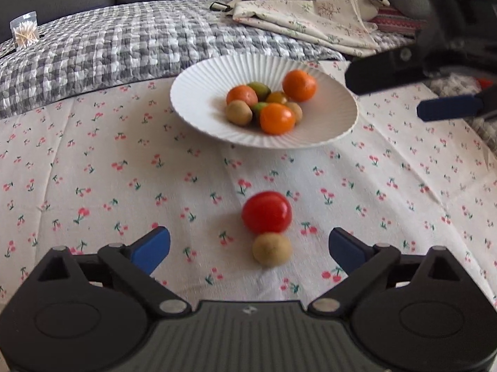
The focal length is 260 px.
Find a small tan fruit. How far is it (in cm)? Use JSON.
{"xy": [272, 249], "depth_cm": 17.0}
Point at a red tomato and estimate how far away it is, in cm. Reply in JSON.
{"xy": [266, 212], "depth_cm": 18.6}
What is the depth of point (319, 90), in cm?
32.4
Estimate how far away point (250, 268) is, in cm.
17.9
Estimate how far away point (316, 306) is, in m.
0.060
